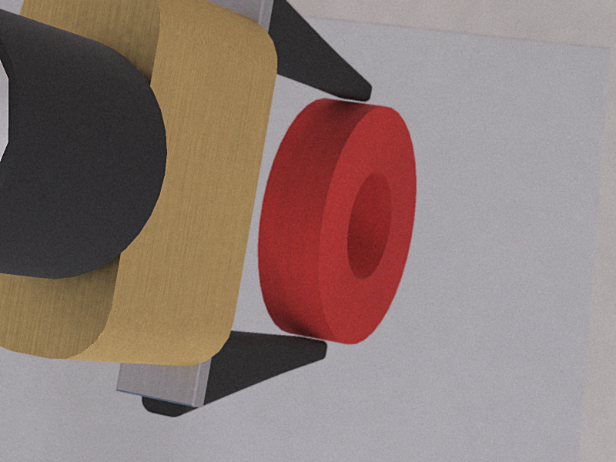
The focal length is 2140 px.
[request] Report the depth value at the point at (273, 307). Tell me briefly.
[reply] Maybe 24 in.
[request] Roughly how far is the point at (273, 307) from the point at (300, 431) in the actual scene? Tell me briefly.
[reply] Around 13 in.
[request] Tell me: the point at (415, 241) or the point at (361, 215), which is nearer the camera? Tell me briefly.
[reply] The point at (361, 215) is closest.
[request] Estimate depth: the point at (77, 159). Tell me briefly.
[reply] Estimated at 17 in.
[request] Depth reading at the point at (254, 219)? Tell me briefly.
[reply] The point at (254, 219) sits about 38 in away.
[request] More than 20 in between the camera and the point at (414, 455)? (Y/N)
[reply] Y
